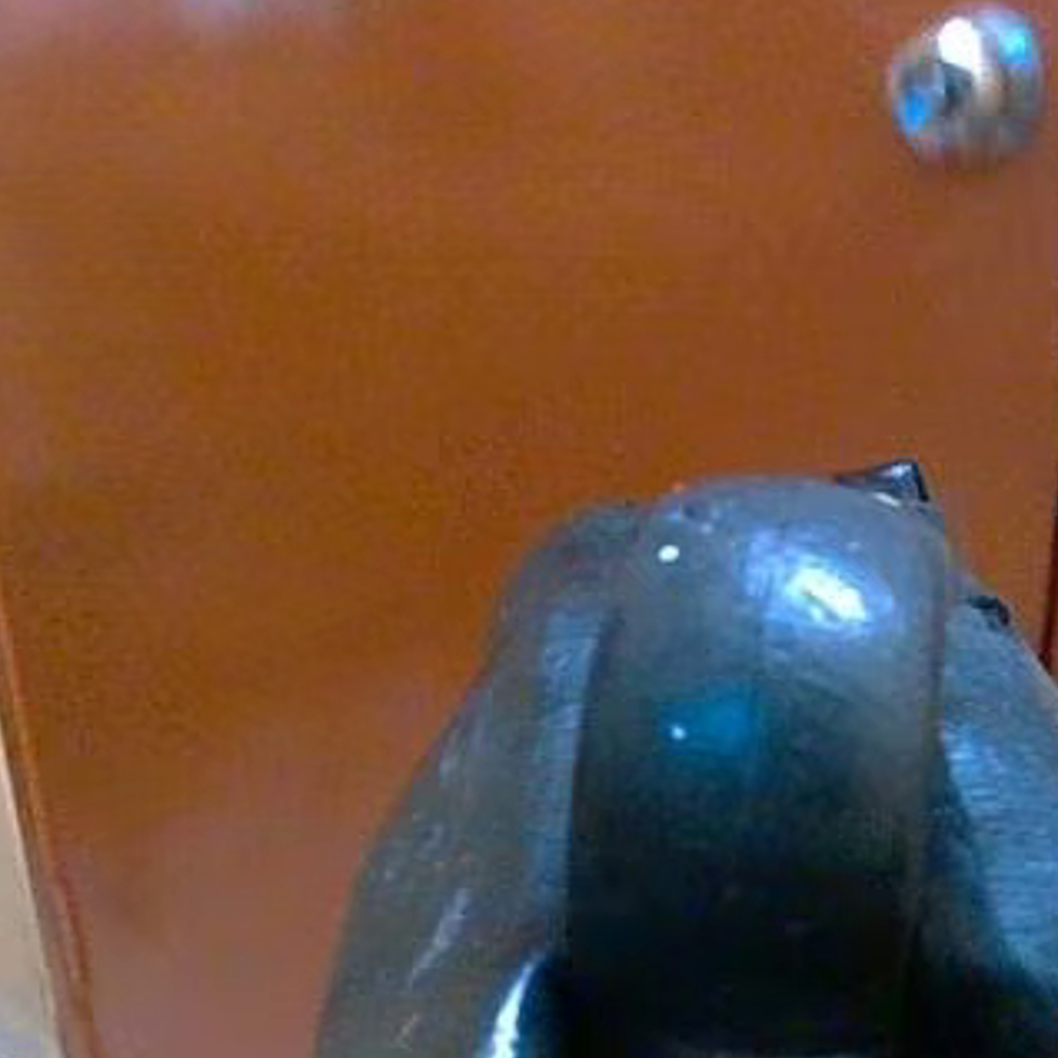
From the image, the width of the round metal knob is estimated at 64 millimeters.
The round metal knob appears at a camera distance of 562 millimeters.
